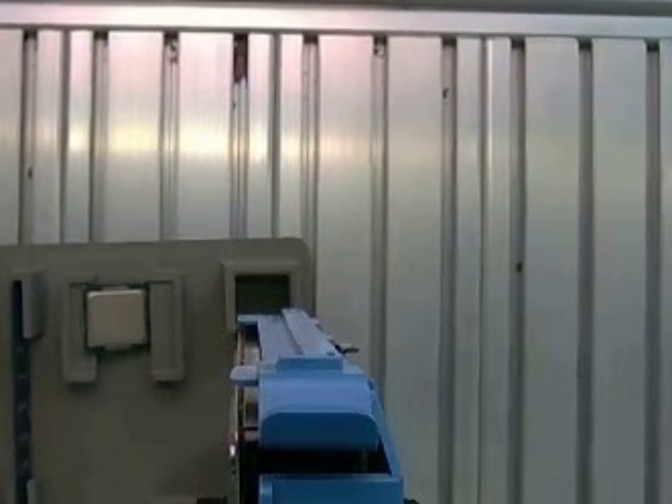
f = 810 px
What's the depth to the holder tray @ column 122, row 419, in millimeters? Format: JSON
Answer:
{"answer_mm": 437}
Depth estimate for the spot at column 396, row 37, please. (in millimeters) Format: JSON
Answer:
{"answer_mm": 466}
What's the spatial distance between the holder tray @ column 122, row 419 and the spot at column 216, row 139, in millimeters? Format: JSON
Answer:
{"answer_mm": 165}
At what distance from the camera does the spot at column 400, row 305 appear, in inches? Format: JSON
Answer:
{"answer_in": 18.4}
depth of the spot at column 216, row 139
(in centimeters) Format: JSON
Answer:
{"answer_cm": 45.2}
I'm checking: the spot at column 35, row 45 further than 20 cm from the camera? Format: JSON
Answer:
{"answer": true}
